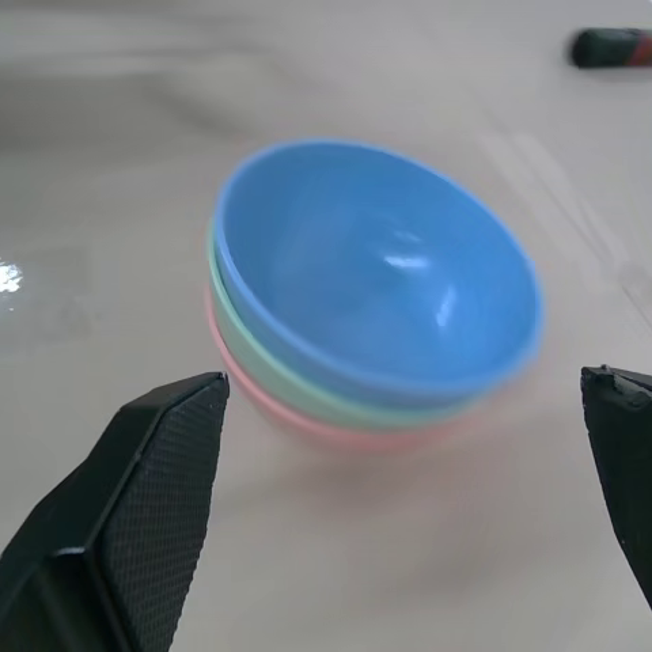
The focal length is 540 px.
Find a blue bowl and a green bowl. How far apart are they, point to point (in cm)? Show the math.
Blue bowl: pixel (368, 272), depth: about 27.8 cm
Green bowl: pixel (272, 374), depth: about 19.1 cm
Gap in the image plane: about 5.8 cm
Depth gap = 27.8 - 19.1 = 8.7 cm
Total distance = sqrt(gap in the image plane^2 + depth gap^2) = sqrt(5.8^2 + 8.7^2) = 10.5 cm
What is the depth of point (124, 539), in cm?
6.1
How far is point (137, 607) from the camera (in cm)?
6.3
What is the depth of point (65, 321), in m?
0.250
